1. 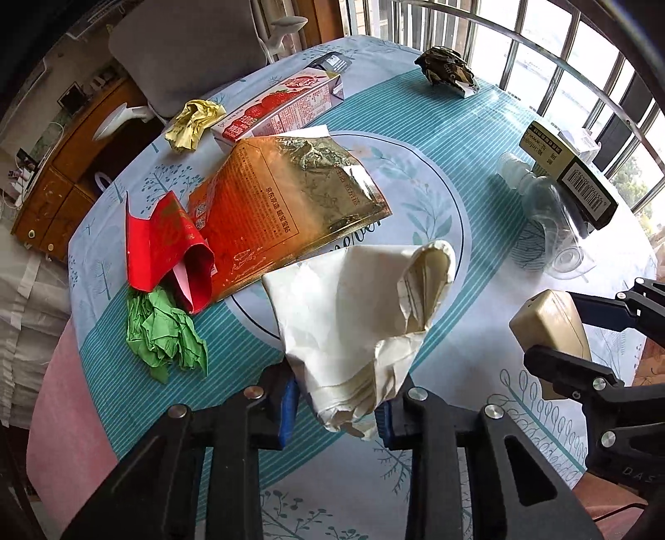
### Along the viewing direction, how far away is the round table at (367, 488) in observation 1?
approx. 12.6 centimeters

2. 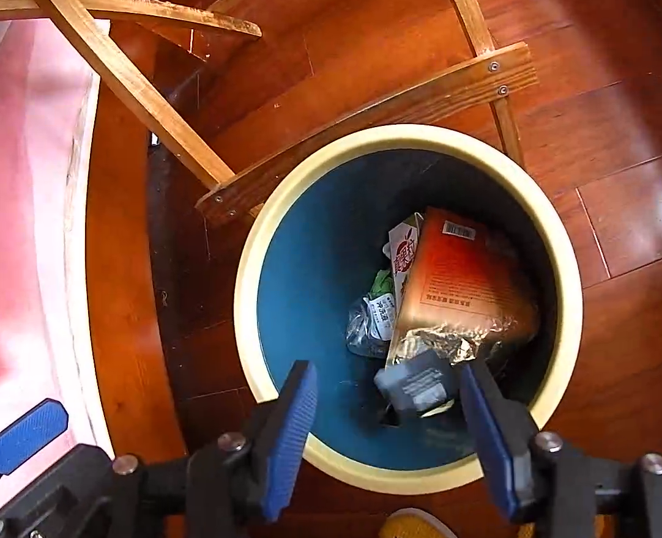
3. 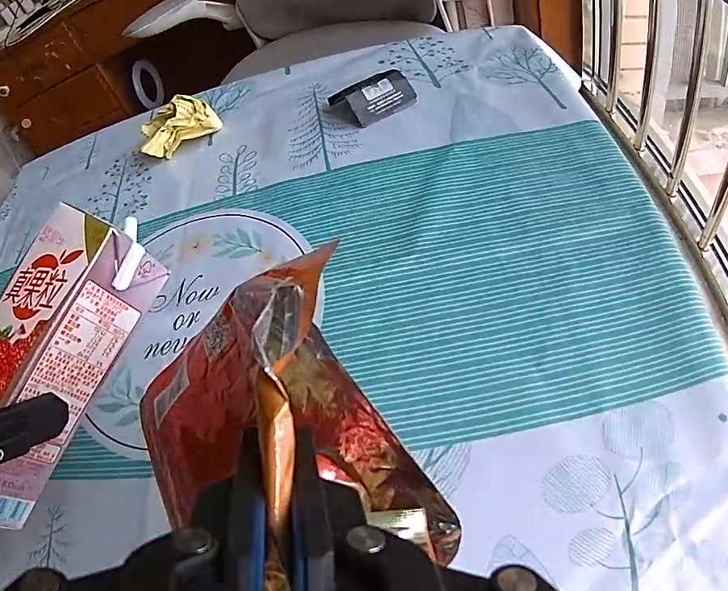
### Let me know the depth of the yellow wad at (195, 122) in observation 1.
approx. 22.9 centimeters

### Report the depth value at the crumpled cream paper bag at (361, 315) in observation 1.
approx. 8.9 centimeters

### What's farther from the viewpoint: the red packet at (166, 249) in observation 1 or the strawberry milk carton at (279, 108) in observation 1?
the strawberry milk carton

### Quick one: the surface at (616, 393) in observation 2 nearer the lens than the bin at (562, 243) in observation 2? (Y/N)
N

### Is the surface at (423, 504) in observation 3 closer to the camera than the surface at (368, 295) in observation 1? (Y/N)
N

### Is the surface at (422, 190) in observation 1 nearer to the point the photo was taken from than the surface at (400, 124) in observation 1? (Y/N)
Y

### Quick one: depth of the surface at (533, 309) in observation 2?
approx. 27.6 centimeters

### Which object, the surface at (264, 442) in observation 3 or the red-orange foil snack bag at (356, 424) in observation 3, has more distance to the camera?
the red-orange foil snack bag at (356, 424) in observation 3

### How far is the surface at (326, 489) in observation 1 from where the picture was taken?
approx. 12.9 centimeters

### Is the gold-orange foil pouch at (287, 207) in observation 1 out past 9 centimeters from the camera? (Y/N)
Y

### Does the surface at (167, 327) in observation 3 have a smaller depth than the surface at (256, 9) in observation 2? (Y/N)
Y

